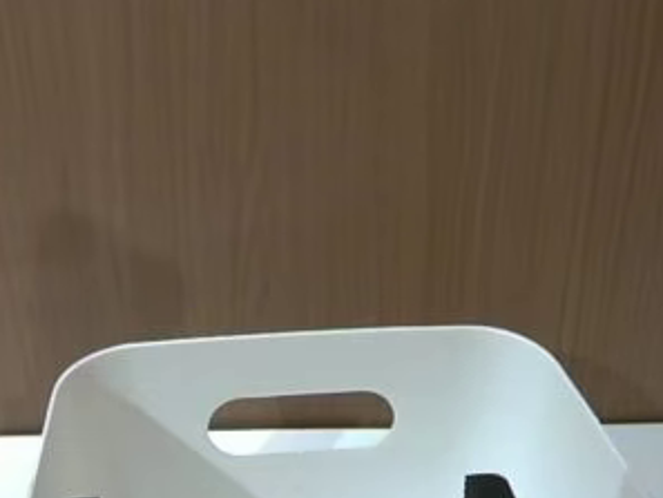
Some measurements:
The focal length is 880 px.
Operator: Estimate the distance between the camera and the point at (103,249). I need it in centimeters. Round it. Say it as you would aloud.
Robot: forty-four centimetres
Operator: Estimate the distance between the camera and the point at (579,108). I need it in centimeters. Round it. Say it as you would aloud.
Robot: forty-two centimetres
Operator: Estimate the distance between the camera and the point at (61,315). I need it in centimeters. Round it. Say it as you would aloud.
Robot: forty-five centimetres
